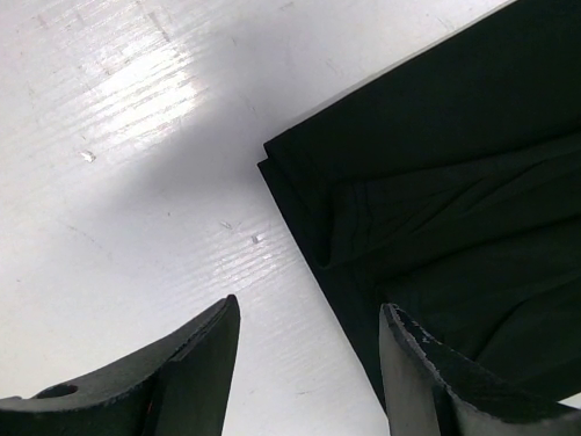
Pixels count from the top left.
**am i left of the dark fabric at 502,190**
yep

**Give the along-axis distance from the fingertip plane to the dark fabric at 502,190.**
9.7 centimetres

